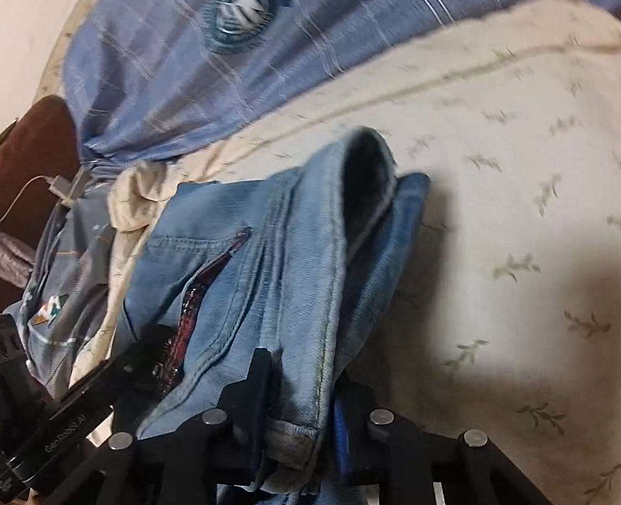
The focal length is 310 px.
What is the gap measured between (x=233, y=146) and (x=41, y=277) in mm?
486

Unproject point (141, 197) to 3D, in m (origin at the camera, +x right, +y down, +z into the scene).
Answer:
(-0.298, -0.101, 0.488)

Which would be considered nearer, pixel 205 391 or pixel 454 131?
pixel 205 391

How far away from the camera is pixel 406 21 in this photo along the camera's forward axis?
0.282 meters

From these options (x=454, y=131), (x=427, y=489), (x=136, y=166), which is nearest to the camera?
(x=427, y=489)

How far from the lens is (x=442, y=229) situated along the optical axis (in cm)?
17.2

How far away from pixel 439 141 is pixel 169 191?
438mm

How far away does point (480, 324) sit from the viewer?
5.35 inches

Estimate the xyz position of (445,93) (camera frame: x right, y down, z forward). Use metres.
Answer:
(0.118, -0.138, 0.226)

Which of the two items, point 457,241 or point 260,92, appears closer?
point 457,241

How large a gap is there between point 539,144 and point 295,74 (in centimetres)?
33.0

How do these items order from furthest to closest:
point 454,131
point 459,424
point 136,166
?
point 136,166 > point 454,131 > point 459,424

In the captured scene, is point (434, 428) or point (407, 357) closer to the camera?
point (434, 428)

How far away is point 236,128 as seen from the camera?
447 millimetres

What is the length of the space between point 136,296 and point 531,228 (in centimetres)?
24.5

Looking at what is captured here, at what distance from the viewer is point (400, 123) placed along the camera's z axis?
0.793 ft

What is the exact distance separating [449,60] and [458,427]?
0.989ft

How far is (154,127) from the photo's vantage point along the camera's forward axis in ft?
1.563

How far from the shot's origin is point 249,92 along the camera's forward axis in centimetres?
41.9

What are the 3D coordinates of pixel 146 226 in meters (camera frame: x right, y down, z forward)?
(-0.286, -0.050, 0.491)

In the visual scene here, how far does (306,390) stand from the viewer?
0.305ft

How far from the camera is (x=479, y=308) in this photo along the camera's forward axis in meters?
0.139

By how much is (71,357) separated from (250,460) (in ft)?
1.650
